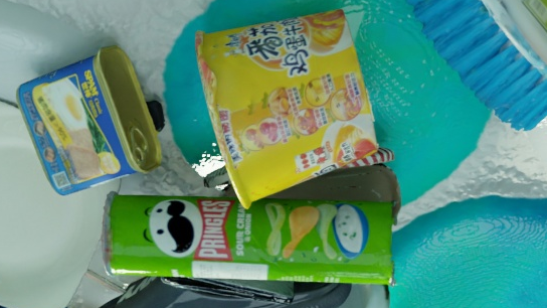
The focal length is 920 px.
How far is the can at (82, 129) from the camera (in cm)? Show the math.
Opposite edges: (41, 164), (163, 112)
Actual span parallel to the image plane ≈ 10.7 cm
Span in pixels = √((163 − 41)² + (164 − 112)²) = 133 px
Depth = focal length × actual span / span in pixels = 920 × 10.7 / 133 = 74.0 cm
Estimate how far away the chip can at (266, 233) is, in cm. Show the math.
Opposite edges: (103, 235), (391, 242)
Actual span parallel to the image plane ≈ 23.6 cm
Span in pixels = √((391 − 103)² + (242 − 235)²) = 288 px
Depth = focal length × actual span / span in pixels = 920 × 23.6 / 288 = 75.4 cm
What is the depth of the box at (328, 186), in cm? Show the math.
Opposite edges: (202, 178), (400, 205)
Actual span parallel to the image plane ≈ 17.0 cm
Span in pixels = √((400 − 202)² + (205 − 178)²) = 200 px
Depth = focal length × actual span / span in pixels = 920 × 17.0 / 200 = 78.2 cm
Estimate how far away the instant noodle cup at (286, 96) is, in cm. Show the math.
Opposite edges: (262, 22), (290, 188)
Actual span parallel to the image plane ≈ 12.5 cm
Span in pixels = √((290 − 262)² + (188 − 22)²) = 168 px
Depth = focal length × actual span / span in pixels = 920 × 12.5 / 168 = 68.5 cm
